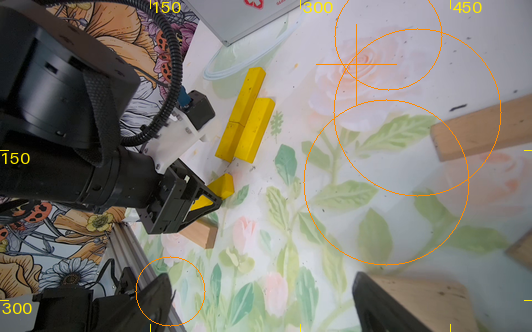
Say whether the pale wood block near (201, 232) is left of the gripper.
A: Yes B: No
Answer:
A
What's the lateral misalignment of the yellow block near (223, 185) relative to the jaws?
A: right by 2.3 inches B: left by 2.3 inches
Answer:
B
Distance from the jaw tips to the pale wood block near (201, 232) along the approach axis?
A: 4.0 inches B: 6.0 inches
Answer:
B
